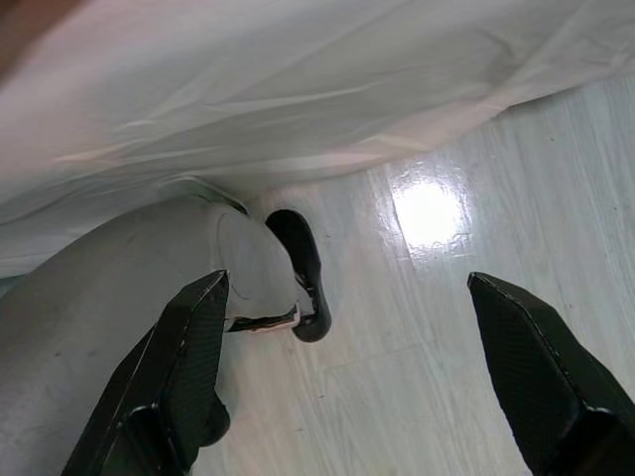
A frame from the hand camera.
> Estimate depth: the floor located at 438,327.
57.4cm
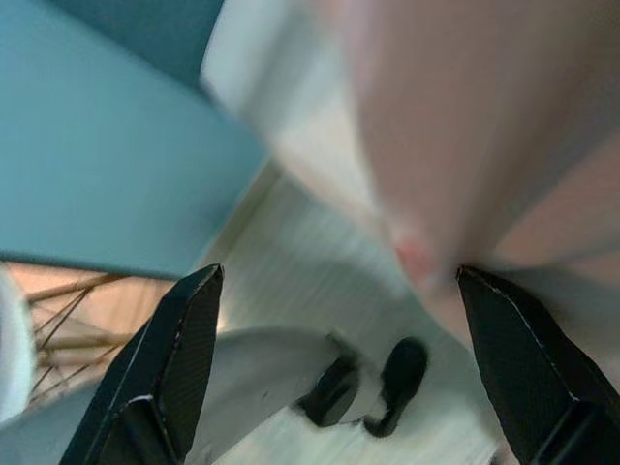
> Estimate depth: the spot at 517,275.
9.5cm
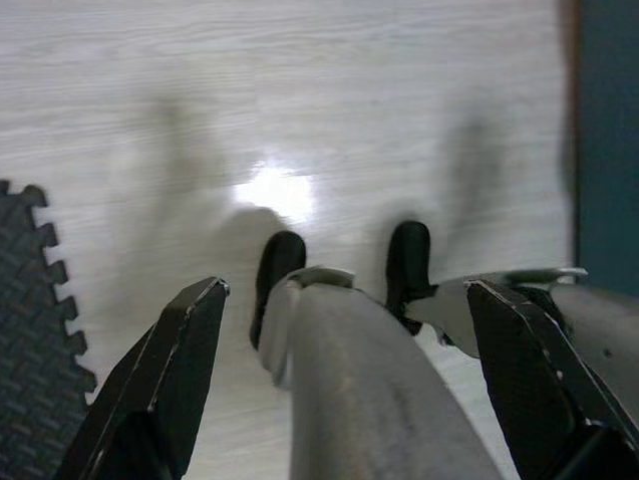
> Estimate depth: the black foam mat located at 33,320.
58.1cm
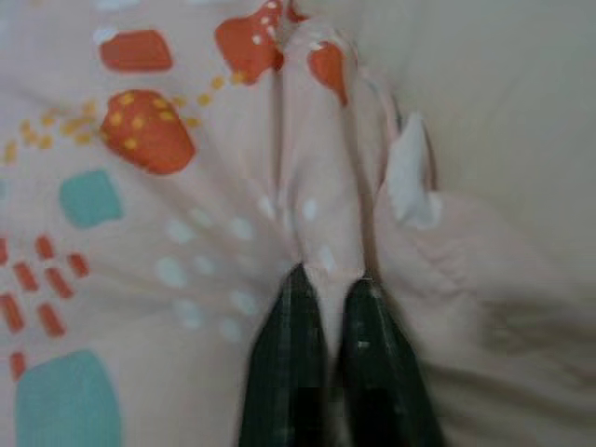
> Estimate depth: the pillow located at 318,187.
10.0cm
